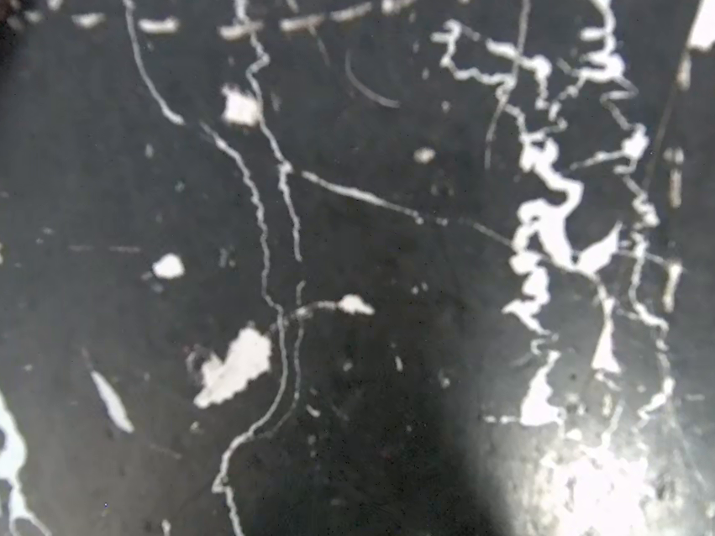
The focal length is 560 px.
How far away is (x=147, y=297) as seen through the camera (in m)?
0.086

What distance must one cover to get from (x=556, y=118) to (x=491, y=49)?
0.013m

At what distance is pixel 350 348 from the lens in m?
0.085

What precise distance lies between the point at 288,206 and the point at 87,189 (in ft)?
0.096

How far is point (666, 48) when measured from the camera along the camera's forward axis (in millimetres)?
79

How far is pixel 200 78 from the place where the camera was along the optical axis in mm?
83

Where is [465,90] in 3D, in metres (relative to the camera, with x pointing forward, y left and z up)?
(0.081, -0.015, 0.023)

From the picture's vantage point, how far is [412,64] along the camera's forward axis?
8.1 centimetres

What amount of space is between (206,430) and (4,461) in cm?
3.3

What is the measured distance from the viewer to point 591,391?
84 mm

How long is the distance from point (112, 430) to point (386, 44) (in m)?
0.068

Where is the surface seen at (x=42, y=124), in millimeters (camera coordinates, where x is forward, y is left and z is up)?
(85, 45, 19)

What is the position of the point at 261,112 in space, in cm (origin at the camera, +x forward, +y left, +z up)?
(8.3, 1.3, 2.0)

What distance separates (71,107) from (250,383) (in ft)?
0.147

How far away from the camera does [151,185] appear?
85 millimetres

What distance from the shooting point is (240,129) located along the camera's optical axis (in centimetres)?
8.3

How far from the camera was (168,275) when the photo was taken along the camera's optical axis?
86 millimetres

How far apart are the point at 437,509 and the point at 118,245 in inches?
2.42
